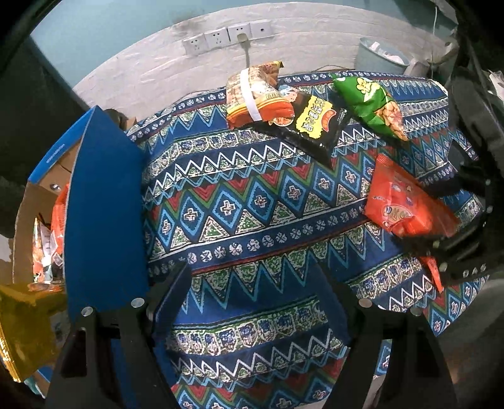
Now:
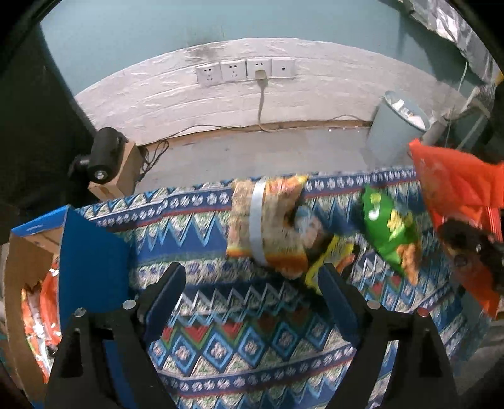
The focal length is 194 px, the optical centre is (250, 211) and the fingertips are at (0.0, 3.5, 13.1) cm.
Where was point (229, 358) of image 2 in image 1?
[239, 215]
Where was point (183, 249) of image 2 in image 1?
[191, 131]
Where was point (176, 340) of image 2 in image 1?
[184, 202]
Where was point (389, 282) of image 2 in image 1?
[384, 150]
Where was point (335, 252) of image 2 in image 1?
[316, 106]
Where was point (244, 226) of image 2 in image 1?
[237, 89]
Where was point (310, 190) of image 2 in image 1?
[289, 82]
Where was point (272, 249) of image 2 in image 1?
[261, 97]
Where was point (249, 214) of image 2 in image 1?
[239, 82]
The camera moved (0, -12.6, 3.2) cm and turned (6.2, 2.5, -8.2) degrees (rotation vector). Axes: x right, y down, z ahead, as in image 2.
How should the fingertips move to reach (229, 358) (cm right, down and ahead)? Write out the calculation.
Match in image 1: (239, 215)
Lens distortion: too large to triangulate
Depth ~ 15.3 cm
Right of the camera ~ -2.1 cm
Down from the camera ~ 14.7 cm
From the fingertips = (right, down, depth) - fingertips = (-2.1, 14.7, 15.3) - (0.0, 3.5, 13.1) = (-2.1, 11.2, 2.2) cm
Between the fingers? no
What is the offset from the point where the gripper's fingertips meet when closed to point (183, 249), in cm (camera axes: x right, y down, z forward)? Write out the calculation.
Match in image 1: (191, 131)
Lens distortion: too large to triangulate
Depth ~ 19.4 cm
Right of the camera ~ -7.1 cm
Down from the camera ~ 3.9 cm
From the fingertips = (right, down, depth) - fingertips = (-7.1, 3.9, 19.4) - (0.0, 3.5, 13.1) = (-7.1, 0.4, 6.3) cm
Between the fingers? no
